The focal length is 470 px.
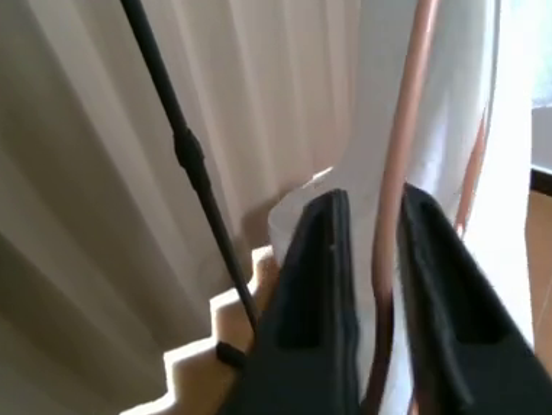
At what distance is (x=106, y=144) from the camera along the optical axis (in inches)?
32.17

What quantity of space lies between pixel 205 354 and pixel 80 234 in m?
0.634

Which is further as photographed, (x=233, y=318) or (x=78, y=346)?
(x=233, y=318)

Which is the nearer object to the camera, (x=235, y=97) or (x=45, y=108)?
(x=45, y=108)

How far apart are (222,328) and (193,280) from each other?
0.267m

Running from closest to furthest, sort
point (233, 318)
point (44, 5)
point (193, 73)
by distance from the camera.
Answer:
point (44, 5), point (193, 73), point (233, 318)

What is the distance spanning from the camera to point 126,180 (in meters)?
0.886

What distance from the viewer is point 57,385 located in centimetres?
97.8

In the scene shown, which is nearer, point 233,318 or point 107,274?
point 107,274

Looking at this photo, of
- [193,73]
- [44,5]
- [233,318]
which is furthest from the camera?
[233,318]

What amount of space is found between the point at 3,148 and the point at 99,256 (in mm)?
283

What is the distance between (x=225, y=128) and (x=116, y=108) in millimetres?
249

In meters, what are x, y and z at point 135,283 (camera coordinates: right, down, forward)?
(-0.292, 0.160, 1.022)

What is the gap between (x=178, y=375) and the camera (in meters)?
1.327

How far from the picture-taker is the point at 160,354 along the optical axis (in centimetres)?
119.7

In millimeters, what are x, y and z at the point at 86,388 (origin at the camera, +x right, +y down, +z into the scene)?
(-403, 388, 1042)

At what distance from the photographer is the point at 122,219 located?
914mm

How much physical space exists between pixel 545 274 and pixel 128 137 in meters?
1.184

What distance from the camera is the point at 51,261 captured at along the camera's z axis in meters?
0.829

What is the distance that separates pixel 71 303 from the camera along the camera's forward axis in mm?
896

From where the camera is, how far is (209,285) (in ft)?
4.024

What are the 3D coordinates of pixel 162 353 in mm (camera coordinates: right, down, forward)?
(-281, 367, 1210)

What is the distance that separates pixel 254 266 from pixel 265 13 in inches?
26.39
